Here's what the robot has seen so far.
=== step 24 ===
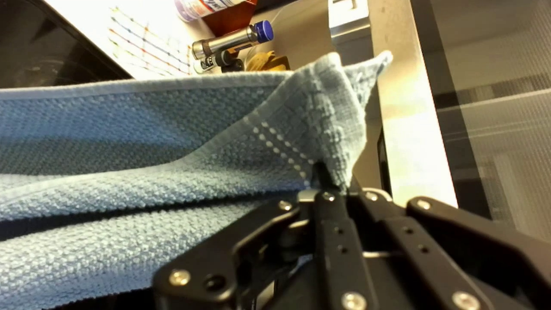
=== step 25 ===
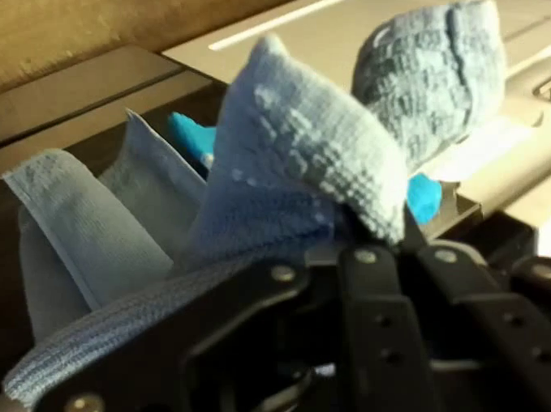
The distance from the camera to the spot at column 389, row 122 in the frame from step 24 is 384 millimetres.
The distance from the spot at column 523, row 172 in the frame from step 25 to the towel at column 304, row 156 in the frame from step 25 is 525 millimetres.
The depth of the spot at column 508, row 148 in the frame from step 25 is 649 millimetres.
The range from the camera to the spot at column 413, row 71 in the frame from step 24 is 383 millimetres.
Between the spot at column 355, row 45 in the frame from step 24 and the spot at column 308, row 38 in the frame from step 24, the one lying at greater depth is the spot at column 308, row 38 in the frame from step 24.
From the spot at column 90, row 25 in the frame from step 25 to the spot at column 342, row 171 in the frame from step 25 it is 1190 millimetres.
